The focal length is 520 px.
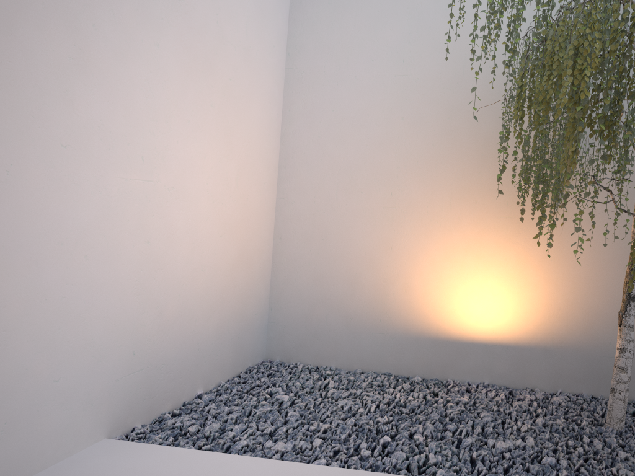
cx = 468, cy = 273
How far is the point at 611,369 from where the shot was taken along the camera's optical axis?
11.5ft

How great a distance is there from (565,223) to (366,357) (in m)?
1.65

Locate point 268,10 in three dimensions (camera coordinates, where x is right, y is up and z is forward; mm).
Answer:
(-1249, 1630, 3238)

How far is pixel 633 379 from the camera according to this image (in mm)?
3508

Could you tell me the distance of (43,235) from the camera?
6.09 ft

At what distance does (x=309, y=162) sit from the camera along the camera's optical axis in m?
3.58

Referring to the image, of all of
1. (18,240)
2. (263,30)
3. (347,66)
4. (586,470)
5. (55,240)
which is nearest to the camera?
(18,240)

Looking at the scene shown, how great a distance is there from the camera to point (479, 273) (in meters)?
3.54

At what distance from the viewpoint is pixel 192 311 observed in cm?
279

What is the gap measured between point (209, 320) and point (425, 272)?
1.35 metres

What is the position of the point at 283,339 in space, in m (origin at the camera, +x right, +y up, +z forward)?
(-1.27, -0.47, 3.71)

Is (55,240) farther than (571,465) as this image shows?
No

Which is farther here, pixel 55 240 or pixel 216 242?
pixel 216 242

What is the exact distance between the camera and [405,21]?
3.45m

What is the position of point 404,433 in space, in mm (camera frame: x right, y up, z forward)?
(-285, -808, 2626)

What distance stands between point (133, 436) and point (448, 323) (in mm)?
1893

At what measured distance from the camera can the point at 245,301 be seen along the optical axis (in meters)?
3.35

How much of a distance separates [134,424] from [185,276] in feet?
2.44

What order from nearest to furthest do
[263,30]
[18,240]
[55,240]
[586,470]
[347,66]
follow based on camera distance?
[18,240] → [55,240] → [586,470] → [263,30] → [347,66]

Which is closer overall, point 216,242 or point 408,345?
point 216,242

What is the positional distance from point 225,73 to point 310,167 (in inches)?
33.8

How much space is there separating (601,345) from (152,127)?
2.86 m

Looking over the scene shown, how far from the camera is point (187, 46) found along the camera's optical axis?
2517 millimetres
